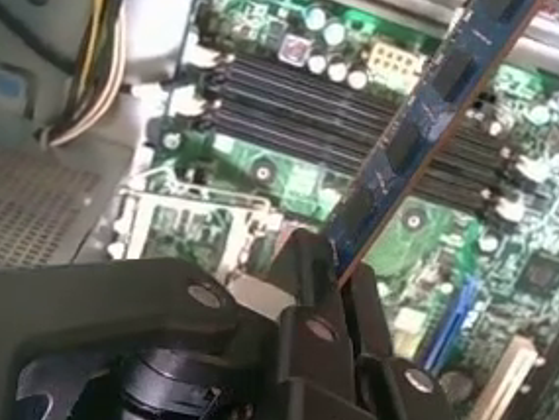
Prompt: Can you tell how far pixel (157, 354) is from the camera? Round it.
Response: Looks like 10 cm.

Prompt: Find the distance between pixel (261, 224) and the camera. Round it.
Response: Its depth is about 37 cm.

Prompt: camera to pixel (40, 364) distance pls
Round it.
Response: Its depth is about 8 cm.

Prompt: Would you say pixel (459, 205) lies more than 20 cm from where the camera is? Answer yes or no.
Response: yes

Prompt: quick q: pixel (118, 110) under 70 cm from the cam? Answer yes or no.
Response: yes

